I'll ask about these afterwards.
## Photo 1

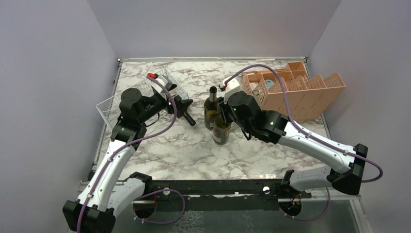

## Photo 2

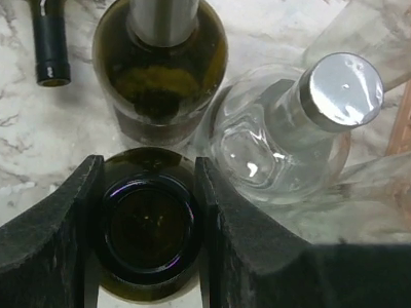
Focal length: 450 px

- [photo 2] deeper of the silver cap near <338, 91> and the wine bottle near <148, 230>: silver cap
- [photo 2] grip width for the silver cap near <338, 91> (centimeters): 3.4
